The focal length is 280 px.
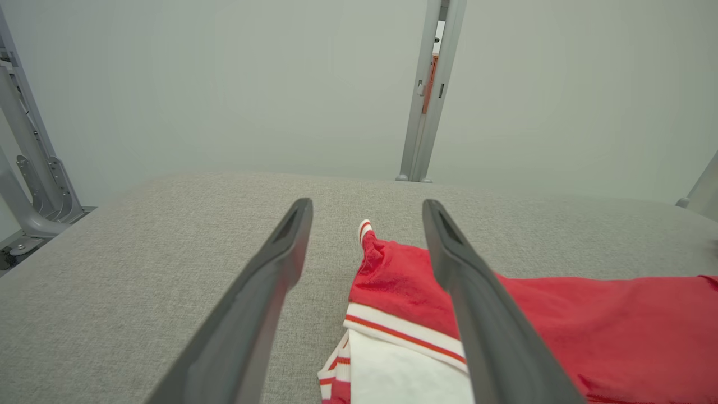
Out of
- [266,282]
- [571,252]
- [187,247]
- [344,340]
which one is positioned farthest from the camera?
[571,252]

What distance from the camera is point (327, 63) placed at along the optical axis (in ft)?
2.194

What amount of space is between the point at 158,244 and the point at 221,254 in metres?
0.074

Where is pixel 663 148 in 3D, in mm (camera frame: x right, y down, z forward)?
(926, -131, 790)

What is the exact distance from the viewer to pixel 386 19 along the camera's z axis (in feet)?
2.066

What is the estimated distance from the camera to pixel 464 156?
784 millimetres

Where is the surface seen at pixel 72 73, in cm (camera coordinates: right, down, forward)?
(-71.7, -29.8, 64.7)

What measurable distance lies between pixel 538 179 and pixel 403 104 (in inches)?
18.99

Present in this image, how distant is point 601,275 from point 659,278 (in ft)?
0.172

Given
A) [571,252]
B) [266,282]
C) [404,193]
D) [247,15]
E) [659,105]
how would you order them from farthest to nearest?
[659,105] > [247,15] > [404,193] > [571,252] > [266,282]

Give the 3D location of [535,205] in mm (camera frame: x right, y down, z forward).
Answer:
(285, 21, 440)

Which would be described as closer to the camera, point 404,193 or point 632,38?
point 404,193

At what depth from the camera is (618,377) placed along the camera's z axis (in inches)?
7.23

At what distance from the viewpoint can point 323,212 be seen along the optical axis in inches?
14.17

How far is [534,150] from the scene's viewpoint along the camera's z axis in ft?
2.559

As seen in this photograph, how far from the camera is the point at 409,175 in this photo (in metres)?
0.818

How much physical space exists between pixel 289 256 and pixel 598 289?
30.5 cm

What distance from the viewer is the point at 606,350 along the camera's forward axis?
20.2 cm

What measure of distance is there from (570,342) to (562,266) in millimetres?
126

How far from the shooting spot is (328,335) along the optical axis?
216 millimetres

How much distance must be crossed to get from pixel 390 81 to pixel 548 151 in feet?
1.646

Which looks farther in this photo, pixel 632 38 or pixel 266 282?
pixel 632 38

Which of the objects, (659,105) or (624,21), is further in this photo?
(659,105)
